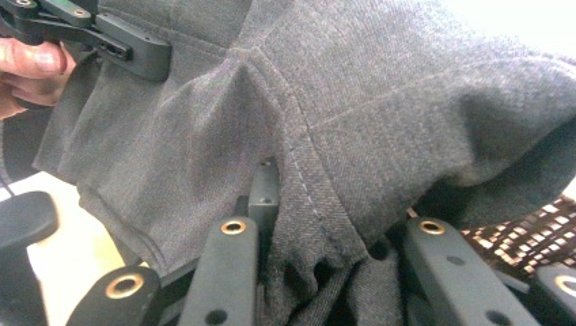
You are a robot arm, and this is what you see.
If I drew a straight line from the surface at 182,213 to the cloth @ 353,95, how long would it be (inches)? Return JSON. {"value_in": 4}
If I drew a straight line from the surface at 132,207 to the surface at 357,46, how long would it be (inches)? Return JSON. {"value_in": 6}
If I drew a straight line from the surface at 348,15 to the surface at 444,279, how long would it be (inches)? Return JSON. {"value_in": 3}
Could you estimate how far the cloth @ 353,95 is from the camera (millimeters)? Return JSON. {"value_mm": 78}
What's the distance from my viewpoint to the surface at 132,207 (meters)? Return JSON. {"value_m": 0.16}
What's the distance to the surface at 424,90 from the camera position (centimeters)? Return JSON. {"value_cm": 7}
